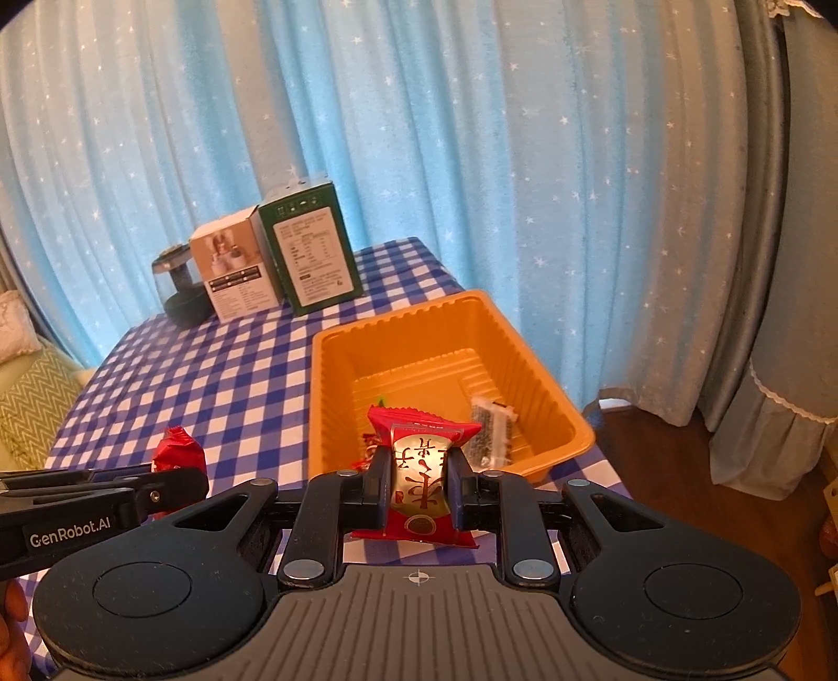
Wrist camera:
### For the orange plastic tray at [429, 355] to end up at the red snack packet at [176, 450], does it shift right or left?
left

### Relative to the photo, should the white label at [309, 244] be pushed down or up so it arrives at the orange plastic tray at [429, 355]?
down

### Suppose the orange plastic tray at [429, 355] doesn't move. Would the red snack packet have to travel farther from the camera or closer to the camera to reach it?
farther

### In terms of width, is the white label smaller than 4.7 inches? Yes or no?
yes

